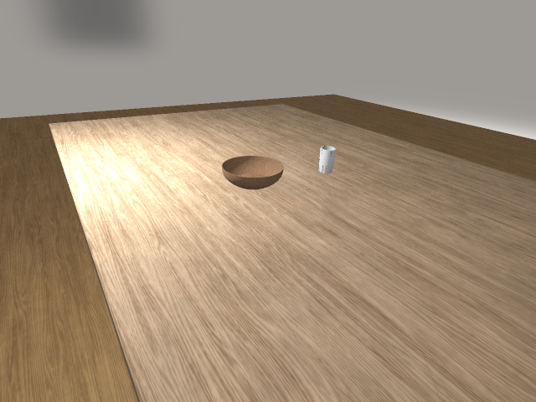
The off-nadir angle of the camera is 63 deg.
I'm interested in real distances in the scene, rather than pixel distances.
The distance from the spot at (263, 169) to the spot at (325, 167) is 14 cm.
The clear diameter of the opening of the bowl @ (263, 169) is 12 cm.
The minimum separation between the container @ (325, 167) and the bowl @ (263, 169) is 11 cm.
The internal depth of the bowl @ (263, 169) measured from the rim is 3 cm.
